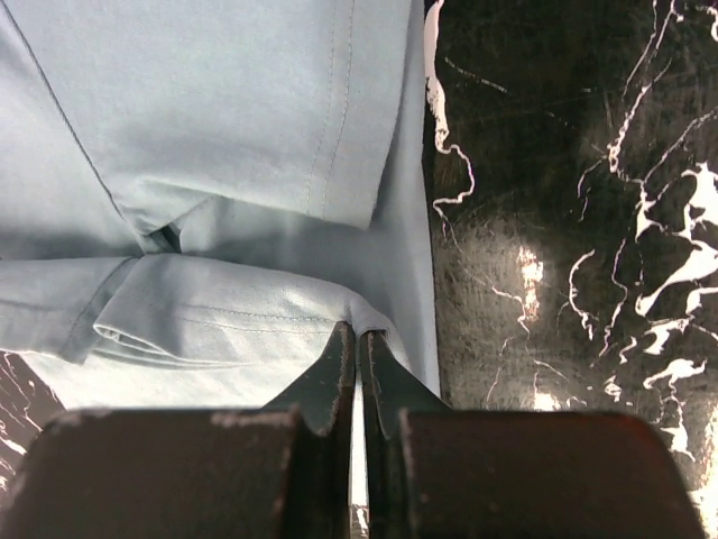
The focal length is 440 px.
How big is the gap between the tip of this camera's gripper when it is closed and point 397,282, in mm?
48

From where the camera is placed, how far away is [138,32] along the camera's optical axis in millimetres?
167

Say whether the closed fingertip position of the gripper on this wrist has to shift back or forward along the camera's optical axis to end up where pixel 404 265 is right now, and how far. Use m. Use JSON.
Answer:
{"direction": "forward", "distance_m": 0.039}

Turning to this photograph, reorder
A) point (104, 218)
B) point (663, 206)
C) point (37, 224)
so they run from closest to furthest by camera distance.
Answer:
point (663, 206) < point (104, 218) < point (37, 224)

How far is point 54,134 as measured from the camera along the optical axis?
19.7 cm

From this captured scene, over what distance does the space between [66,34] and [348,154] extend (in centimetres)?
12.5

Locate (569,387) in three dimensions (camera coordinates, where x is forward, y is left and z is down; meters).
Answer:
(0.197, -0.093, 0.051)

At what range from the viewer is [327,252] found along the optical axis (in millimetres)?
188

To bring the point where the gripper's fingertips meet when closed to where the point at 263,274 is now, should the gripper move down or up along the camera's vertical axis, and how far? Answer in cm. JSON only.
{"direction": "up", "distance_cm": 1.9}

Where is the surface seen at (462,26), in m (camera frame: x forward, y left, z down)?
(0.142, -0.032, -0.081)

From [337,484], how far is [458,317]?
5.87 inches

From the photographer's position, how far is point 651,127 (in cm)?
14.0

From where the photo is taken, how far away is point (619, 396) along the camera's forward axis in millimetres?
191

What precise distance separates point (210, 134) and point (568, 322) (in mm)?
164

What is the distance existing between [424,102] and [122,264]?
0.160 meters

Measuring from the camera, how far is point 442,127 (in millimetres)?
159

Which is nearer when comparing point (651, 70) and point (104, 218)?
point (651, 70)

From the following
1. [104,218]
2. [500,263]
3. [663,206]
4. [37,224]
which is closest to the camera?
[663,206]

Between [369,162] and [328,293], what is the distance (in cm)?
5.2

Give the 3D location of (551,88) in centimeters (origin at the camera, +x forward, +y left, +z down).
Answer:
(14.3, -6.2, -6.1)

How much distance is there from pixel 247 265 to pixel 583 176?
13.5cm

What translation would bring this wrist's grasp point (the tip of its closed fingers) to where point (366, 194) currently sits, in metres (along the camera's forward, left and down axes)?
(0.024, -0.003, -0.051)

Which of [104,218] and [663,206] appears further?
[104,218]

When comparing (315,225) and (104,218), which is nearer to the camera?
(315,225)

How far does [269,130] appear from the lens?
0.545 feet

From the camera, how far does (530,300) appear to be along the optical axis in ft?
0.596

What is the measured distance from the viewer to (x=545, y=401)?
0.204m
